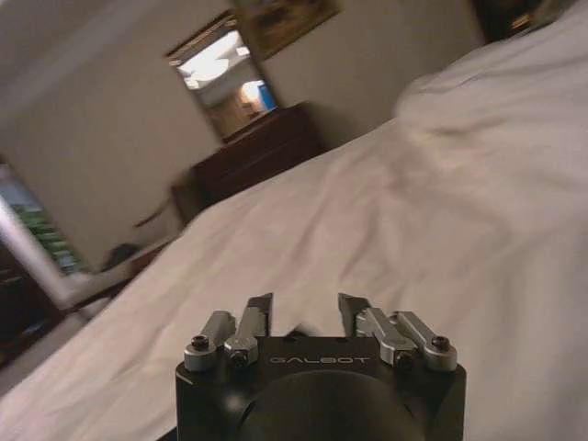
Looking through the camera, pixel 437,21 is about 2.95 meters away.
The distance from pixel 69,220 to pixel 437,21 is 4.22 meters.
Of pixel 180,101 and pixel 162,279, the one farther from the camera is pixel 180,101.
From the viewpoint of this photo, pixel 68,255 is 4.60 meters away.
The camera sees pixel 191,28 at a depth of 3.20 meters.
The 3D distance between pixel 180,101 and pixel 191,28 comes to 0.65 meters.
